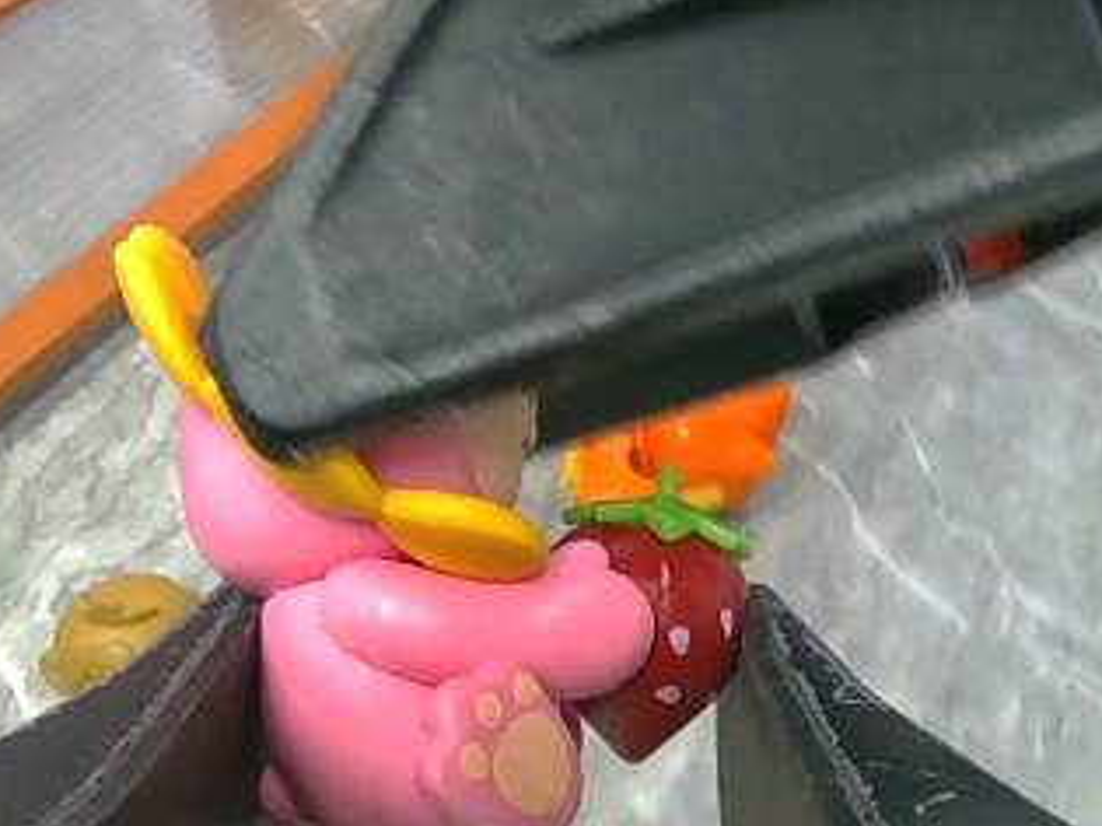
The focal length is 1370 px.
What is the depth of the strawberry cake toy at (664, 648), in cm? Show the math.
True size ≈ 2.2 cm
Endpoints: (647, 497), (675, 733)
Apparent size = √((675 - 647)² + (733 - 497)²) = 238 px
Distance = focal length × true size / apparent size = 1370 × 2.2 / 238 = 12.7 cm
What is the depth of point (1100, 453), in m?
0.431
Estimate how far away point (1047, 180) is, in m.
0.096
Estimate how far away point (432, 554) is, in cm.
11.4
